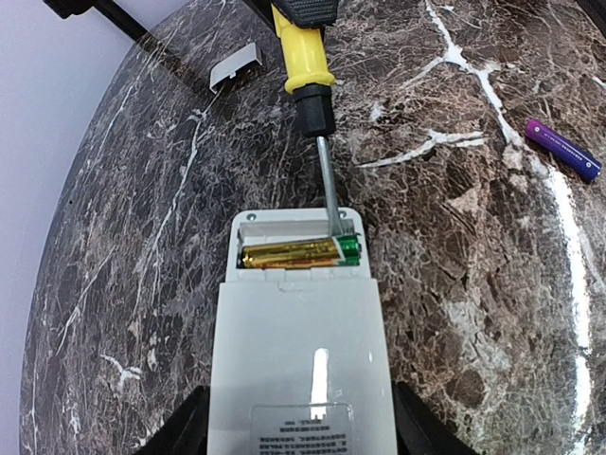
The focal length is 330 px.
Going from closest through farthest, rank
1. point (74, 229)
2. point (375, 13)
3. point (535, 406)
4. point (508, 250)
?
point (535, 406), point (508, 250), point (375, 13), point (74, 229)

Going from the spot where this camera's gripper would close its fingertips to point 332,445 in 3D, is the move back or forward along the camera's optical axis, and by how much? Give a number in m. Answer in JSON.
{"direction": "back", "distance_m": 0.017}

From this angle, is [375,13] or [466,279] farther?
[375,13]

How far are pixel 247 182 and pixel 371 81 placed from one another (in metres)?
0.107

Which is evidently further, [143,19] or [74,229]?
[143,19]

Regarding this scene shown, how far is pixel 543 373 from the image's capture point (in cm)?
9.6

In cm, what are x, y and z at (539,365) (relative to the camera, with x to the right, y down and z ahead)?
(9.9, 5.5, 9.8)

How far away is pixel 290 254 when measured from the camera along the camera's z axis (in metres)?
0.115

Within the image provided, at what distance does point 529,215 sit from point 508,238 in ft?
0.050

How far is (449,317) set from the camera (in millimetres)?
126

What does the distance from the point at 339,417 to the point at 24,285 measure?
57.2cm

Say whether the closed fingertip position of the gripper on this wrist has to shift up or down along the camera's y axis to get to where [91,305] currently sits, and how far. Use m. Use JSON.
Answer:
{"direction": "down", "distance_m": 0.024}

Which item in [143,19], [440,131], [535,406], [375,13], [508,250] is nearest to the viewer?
[535,406]

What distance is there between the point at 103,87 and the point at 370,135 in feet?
2.151

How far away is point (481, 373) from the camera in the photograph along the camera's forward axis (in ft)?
0.361

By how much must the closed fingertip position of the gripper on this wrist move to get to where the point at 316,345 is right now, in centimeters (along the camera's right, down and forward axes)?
(0.4, -1.9, 0.1)

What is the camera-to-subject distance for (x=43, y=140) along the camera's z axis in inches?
17.99

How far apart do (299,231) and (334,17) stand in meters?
0.084

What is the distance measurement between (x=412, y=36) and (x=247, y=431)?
0.244m

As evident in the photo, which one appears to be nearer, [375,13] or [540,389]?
[540,389]

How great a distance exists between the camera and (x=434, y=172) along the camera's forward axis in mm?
153

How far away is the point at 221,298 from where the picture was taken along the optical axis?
105 millimetres

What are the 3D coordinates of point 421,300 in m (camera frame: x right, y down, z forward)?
(0.056, 0.032, 0.135)

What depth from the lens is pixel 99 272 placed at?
0.942 ft

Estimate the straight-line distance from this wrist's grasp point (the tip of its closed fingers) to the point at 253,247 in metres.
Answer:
0.057

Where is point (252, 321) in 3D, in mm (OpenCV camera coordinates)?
(-13, 29, 99)

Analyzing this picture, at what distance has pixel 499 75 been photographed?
0.489 feet
